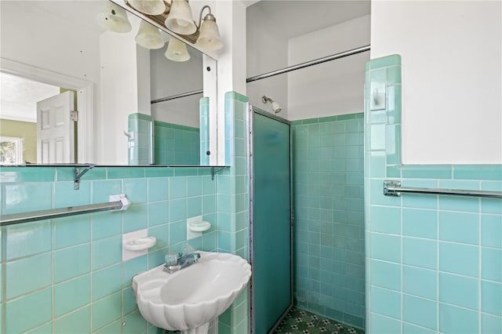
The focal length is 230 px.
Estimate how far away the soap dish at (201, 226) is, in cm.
125.0
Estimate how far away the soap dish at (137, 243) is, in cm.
96.9
